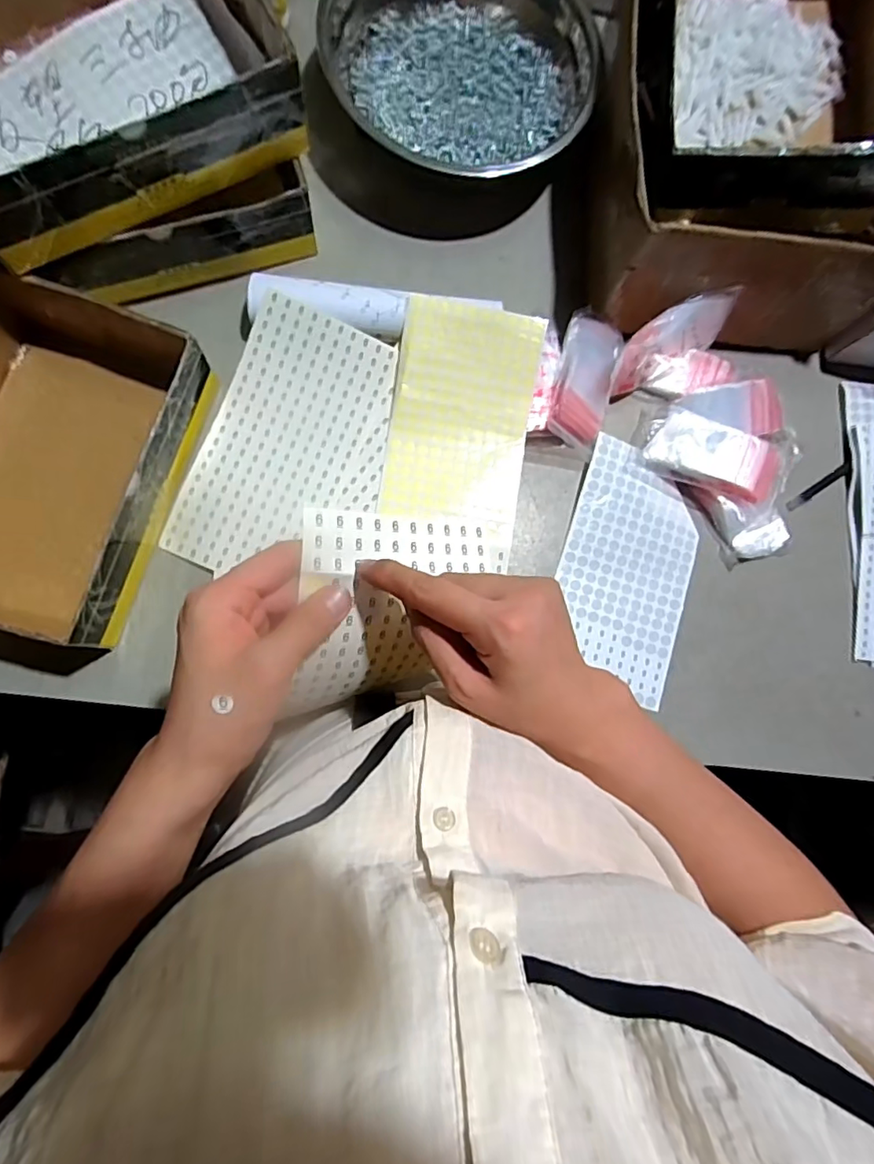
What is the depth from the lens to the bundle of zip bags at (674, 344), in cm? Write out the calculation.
Opposite edges: (611, 400), (738, 290)
True size parallel to the image plane ≈ 15.7 cm
Apparent size = √((738 - 611)² + (400 - 290)²) = 168 px
Focal length ≈ 560 px
Distance = focal length · true size / apparent size = 560 · 15.7 / 168 = 52.3 cm
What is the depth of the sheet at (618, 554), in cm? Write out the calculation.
Opposite edges: (600, 433), (656, 711)
True size parallel to the image plane ≈ 26.9 cm
Apparent size = √((656 - 600)² + (711 - 433)²) = 284 px
Distance = focal length · true size / apparent size = 560 · 26.9 / 284 = 53.0 cm
